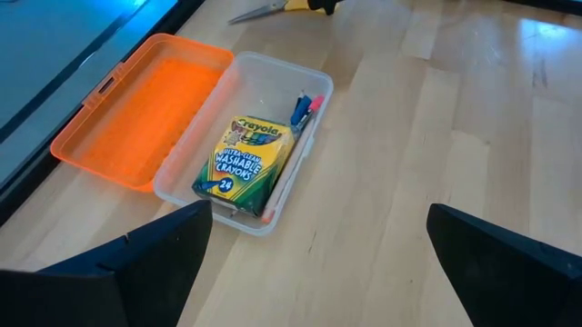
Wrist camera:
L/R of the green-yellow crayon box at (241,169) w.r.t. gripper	Left.
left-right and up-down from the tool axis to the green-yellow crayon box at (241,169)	6.4 centimeters left and 5.0 centimeters down.
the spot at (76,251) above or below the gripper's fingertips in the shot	Below.
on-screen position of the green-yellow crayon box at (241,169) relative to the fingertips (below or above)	Above.
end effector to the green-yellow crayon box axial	18.6 centimeters.
